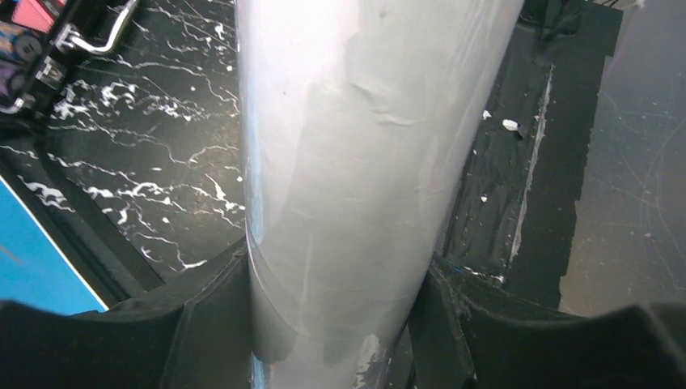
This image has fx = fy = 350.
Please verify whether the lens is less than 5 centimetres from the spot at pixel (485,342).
No
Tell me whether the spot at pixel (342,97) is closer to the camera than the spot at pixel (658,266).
Yes
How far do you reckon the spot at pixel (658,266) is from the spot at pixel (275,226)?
~43.4 centimetres
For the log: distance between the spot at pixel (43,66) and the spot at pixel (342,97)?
~46.8 centimetres
